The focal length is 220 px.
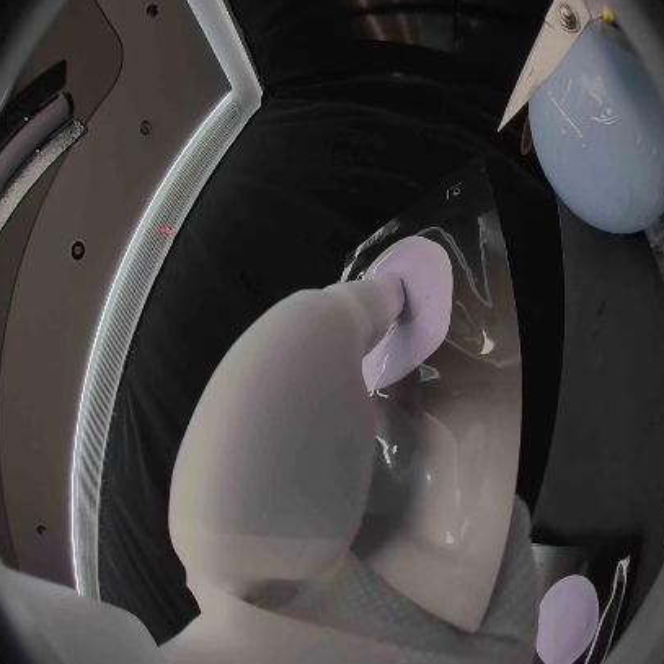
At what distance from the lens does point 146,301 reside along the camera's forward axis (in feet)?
3.432

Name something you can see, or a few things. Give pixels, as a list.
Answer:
- packet [469,335]
- balloon [602,126]

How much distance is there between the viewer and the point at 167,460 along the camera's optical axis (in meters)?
0.738

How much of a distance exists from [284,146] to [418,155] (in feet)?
2.333

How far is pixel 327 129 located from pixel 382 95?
352 mm

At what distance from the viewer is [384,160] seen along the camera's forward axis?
80.8 centimetres

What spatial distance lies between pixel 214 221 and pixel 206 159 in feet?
1.558

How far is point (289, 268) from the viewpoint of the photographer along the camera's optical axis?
2.638 ft

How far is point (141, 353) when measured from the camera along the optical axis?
956 mm

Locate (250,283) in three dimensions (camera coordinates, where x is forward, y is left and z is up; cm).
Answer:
(84.5, 32.9, 15.8)

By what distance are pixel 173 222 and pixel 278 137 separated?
0.750 m

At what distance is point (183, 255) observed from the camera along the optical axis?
1.044m

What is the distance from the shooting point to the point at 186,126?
0.945m

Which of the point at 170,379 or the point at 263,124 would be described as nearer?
the point at 170,379

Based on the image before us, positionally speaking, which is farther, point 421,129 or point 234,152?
point 234,152

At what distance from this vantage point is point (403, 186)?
748 mm

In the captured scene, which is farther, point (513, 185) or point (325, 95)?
point (325, 95)

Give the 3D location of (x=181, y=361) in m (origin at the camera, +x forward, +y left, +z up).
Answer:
(0.854, 0.674, -0.103)
